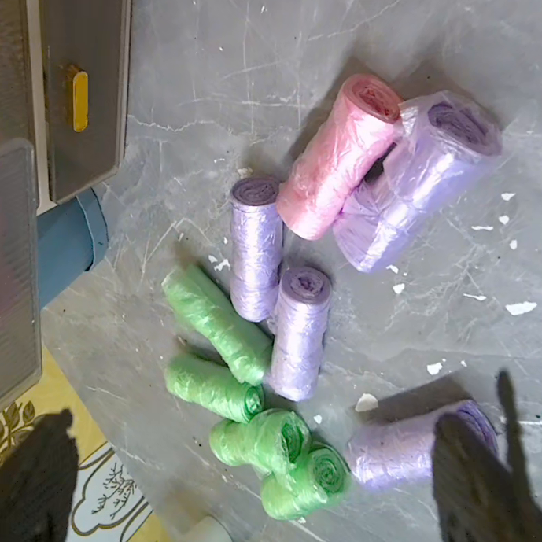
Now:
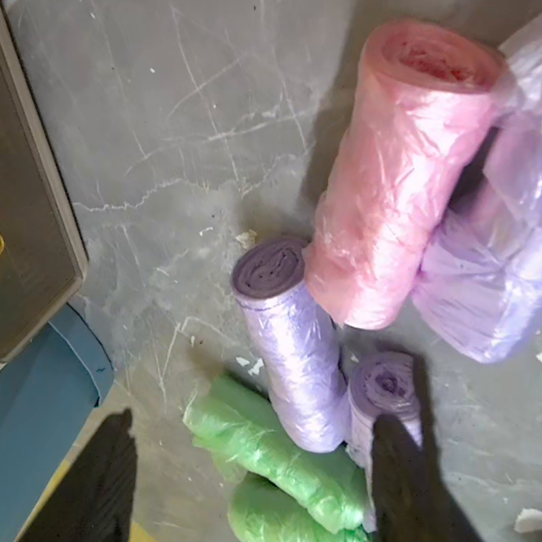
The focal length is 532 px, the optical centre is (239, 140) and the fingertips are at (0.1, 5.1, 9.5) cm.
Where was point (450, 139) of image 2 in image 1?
[371, 141]
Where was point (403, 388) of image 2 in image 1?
[313, 287]
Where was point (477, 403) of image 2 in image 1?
[354, 313]
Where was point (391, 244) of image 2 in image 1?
[329, 188]
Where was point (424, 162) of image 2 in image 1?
[357, 148]
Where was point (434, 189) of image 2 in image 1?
[358, 164]
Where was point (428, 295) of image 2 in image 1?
[341, 225]
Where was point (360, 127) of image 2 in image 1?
[331, 121]
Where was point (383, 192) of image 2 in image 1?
[332, 158]
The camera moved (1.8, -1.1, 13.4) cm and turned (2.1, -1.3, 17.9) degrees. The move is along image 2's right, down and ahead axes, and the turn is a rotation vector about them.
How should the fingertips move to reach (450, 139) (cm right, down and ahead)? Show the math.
Same point in image 1: (371, 141)
Lens distortion: small
With the camera's turn undone = (371, 141) rotated by (-2.1, 1.3, -17.9) degrees = (381, 118)
Parallax in x = 381 - 450 = -69 px
Pixels from centre = 381 - 239 = 142 px
Depth = (focal length * move right - pixels from centre * move ahead) / parallax = (532 * 1.8 - 142 * 13.4) / (-69) = (957.6 - 1902.8) / (-69) = -945.2 / (-69) = 13.7 cm
Right of the camera = (x - centre x) * depth / focal length = (450 - 239) * 13.7 / 532 = 5.4 cm
Down from the camera = (y - centre y) * depth / focal length = (139 - 140) * 13.7 / 532 = 0.0 cm
From the fingertips = (right, down, depth) - fingertips = (5.4, 0.0, 13.7) - (0.1, 5.1, 9.5) = (5.3, -5.1, 4.2) cm
Is that point where the fingertips would close? no
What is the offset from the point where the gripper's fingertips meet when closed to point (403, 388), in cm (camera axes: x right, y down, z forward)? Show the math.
Same point in image 1: (313, 287)
Lens distortion: small
With the camera's turn undone = (313, 287) rotated by (-2.1, 1.3, -17.9) degrees = (371, 276)
Parallax in y = 276 - 388 = -112 px
Pixels from centre = 276 - 140 = 136 px
Depth = (focal length * move down - pixels from centre * move ahead) / parallax = (532 * (-1.1) - 136 * 13.4) / (-112) = (-585.2 - 1822.4) / (-112) = -2407.6 / (-112) = 21.5 cm
Right of the camera ~ 6.6 cm
Down from the camera ~ 9.3 cm
From the fingertips = (right, down, depth) - fingertips = (6.6, 9.3, 21.5) - (0.1, 5.1, 9.5) = (6.5, 4.2, 12.0) cm
Is that point where the fingertips would close? no
